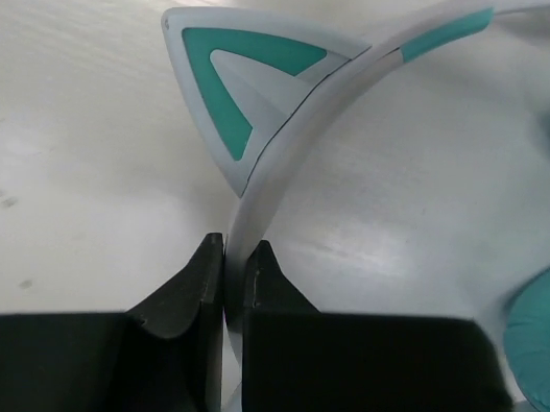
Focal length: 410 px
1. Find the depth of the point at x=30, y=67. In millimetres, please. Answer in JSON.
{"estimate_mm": 136}
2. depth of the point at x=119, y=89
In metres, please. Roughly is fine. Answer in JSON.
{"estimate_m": 0.14}
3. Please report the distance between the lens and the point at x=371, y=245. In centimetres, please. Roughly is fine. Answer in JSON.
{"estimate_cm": 17}
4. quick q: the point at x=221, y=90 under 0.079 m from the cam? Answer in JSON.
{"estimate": false}
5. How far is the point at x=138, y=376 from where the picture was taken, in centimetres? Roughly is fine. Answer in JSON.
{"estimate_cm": 4}
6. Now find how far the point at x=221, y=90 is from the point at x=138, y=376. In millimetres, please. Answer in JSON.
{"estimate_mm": 78}
